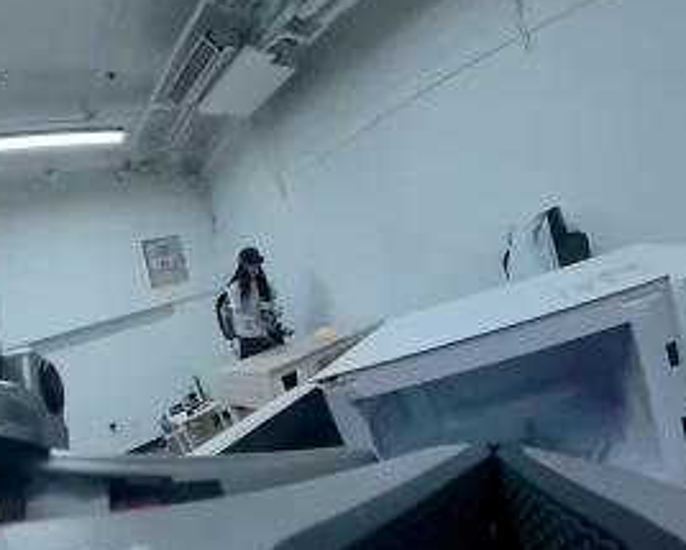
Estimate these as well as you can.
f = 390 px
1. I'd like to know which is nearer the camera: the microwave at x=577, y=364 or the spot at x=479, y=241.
the microwave at x=577, y=364
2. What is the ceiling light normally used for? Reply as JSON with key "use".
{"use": "lighting the room"}
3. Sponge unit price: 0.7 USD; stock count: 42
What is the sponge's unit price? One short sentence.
The sponge's unit price is 0.7 USD.
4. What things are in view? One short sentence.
In view are a person in a dark cap, a white microwave, a table, a ceiling light, a wall panel and part of a gripper.
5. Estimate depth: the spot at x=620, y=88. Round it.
about 5 ft
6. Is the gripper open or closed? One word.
Closed
